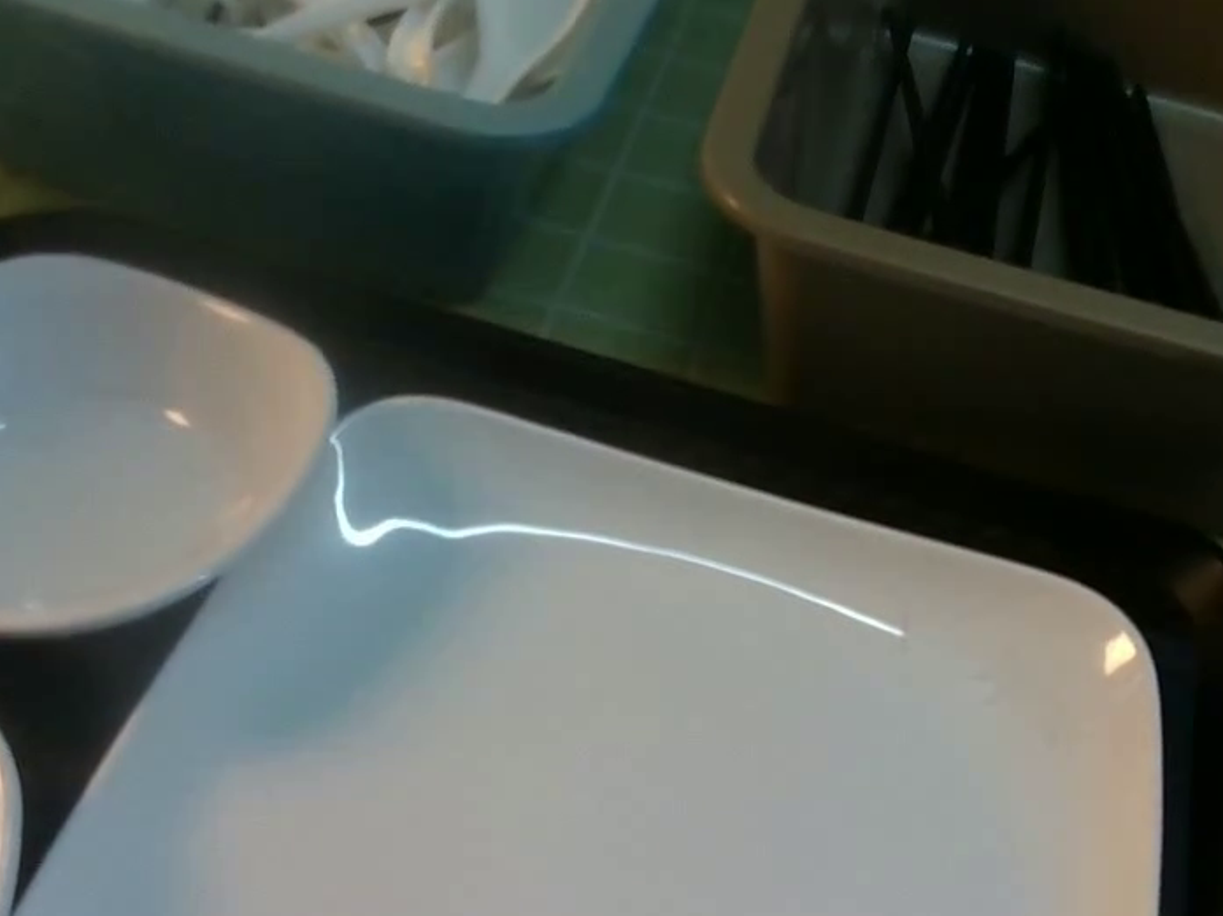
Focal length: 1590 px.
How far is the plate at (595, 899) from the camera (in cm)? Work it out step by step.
Real size ≈ 25.8 cm
Edge pixels: (78, 809), (1160, 809)
Size in the image = 1160 - 78 = 1082 px
Depth = focal length × real size / size in the image = 1590 × 25.8 / 1082 = 37.9 cm
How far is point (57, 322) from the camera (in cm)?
42.2
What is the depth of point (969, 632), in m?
0.432
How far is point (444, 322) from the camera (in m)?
0.476
